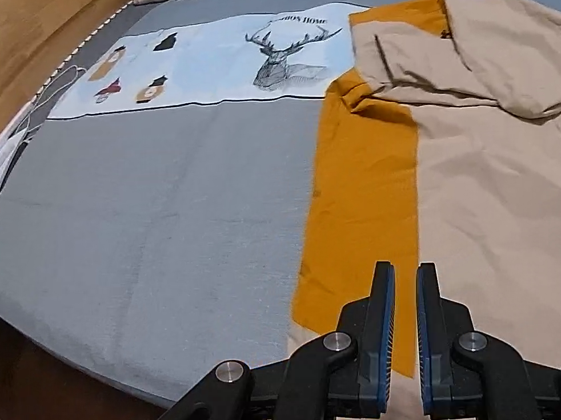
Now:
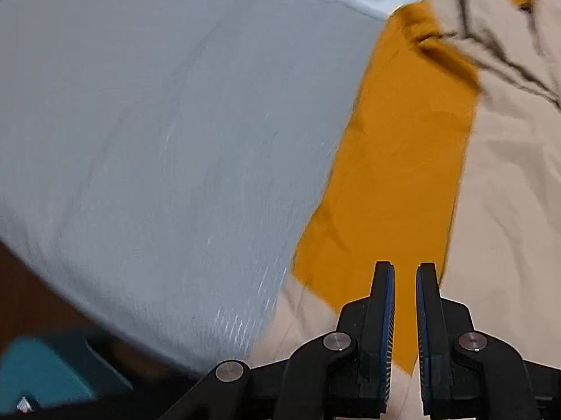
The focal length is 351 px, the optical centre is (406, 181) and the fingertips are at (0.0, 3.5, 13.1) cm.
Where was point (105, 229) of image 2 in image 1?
[148, 328]
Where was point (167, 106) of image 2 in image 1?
[170, 225]
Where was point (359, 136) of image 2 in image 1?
[319, 202]
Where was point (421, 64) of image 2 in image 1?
[361, 124]
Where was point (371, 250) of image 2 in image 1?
[350, 285]
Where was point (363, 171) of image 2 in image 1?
[329, 227]
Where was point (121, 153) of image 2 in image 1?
[146, 270]
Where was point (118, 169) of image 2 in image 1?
[147, 282]
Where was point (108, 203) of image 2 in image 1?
[146, 308]
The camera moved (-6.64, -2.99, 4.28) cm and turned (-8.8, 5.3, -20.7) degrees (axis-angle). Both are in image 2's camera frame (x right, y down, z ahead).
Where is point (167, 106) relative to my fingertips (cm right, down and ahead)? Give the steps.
In image 1: (170, 225)
Lens distortion: too large to triangulate
Estimated depth ≈ 24.1 cm
Right of the camera ≈ -20.2 cm
Down from the camera ≈ -6.3 cm
Offset = (right, down, depth) - fingertips = (-20.2, -6.3, 24.1) - (0.0, 3.5, 13.1) = (-20.2, -9.8, 11.0) cm
Between the fingers? no
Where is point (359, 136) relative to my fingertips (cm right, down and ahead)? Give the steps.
In image 1: (319, 202)
Lens distortion: small
With the camera's turn undone = (319, 202) rotated by (8.8, -5.3, 20.7) degrees = (291, 110)
Shift in x = 291 - 359 = -68 px
Pixels from centre = 291 - 406 = -115 px
Depth = (focal length · move right - pixels from centre · move ahead) / shift = (351 · (-6.64) - (-115) · 4.28) / (-68) = (-2330.64 - (-492.2)) / (-68) = -1838.44 / (-68) = 27.0 cm
Right of the camera = (x - centre x) · depth / focal length = (359 - 406) · 27.0 / 351 = -3.6 cm
Down from the camera = (y - centre y) · depth / focal length = (136 - 181) · 27.0 / 351 = -3.5 cm
Offset = (right, down, depth) - fingertips = (-3.6, -3.5, 27.0) - (0.0, 3.5, 13.1) = (-3.6, -7.0, 13.9) cm
Between the fingers? no
